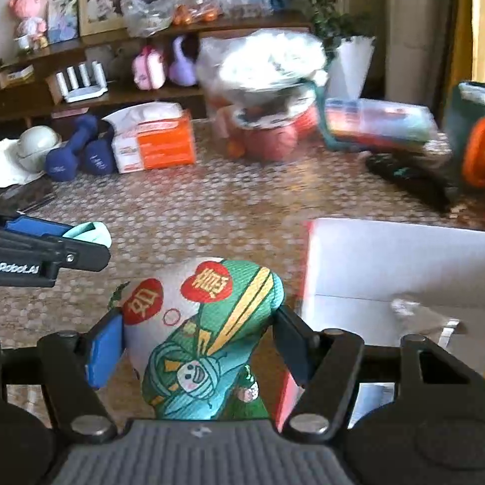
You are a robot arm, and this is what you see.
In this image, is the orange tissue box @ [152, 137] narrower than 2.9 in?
no
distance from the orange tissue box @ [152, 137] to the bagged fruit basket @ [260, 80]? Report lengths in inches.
around 7.9 in
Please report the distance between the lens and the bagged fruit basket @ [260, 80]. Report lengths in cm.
around 50.0 cm
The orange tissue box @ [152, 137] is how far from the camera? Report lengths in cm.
around 59.8 cm
